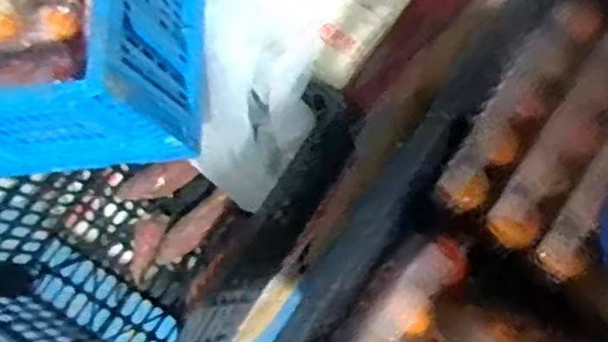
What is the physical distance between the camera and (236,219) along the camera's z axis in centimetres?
108.3

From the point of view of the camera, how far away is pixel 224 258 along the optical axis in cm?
106.6

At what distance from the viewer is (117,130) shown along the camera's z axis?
0.78 metres

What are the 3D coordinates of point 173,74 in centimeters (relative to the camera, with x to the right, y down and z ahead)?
(-14.6, -11.1, 82.0)

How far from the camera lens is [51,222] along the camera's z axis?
1.13 metres

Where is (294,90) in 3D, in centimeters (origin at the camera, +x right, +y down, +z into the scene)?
(-1.0, -10.4, 89.4)

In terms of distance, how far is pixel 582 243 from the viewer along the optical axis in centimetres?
51.0

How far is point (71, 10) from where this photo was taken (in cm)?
79.3

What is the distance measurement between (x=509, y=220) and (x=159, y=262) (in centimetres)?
69.0

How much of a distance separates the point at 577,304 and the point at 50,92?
51.9cm

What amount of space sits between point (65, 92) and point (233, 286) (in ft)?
1.54

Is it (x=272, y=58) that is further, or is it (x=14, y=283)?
(x=14, y=283)

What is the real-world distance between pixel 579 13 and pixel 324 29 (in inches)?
16.87

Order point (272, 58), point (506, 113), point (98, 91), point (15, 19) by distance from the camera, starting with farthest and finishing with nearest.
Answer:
point (272, 58) → point (15, 19) → point (98, 91) → point (506, 113)

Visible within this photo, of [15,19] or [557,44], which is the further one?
[15,19]

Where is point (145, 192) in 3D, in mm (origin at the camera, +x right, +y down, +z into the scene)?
(-245, 32, 1150)

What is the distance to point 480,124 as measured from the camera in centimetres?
54.6

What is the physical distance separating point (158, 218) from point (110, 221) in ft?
0.32

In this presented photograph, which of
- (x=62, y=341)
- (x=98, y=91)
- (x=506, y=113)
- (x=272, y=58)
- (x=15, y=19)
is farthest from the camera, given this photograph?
(x=62, y=341)

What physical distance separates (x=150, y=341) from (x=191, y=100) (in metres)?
0.45

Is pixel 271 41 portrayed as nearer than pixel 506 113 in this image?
No

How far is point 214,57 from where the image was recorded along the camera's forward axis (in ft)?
2.90

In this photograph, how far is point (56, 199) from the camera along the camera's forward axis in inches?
43.63
